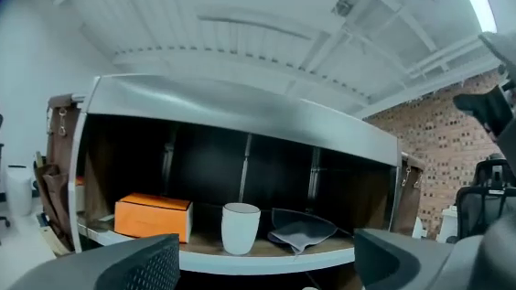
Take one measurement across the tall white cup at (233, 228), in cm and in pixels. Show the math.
Physical size ≈ 7.0 cm
Edges: (221, 227), (257, 231)
Apparent size = sqrt((257 - 221)^2 + (231 - 227)^2) = 36 px
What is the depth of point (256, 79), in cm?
280.0
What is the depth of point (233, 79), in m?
2.85
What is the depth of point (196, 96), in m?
0.19
